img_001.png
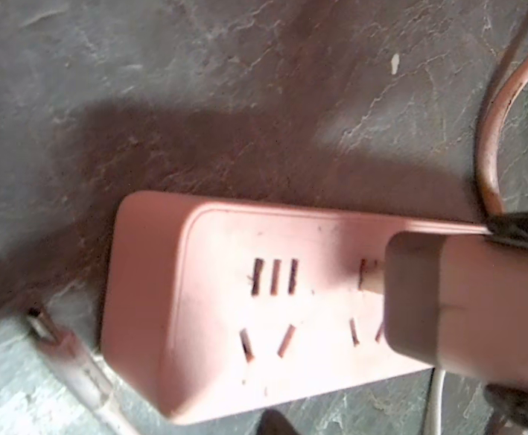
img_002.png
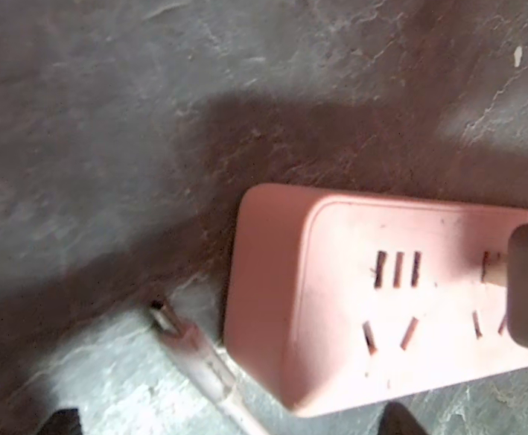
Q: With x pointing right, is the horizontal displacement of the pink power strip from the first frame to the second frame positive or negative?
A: positive
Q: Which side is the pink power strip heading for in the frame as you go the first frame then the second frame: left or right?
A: right
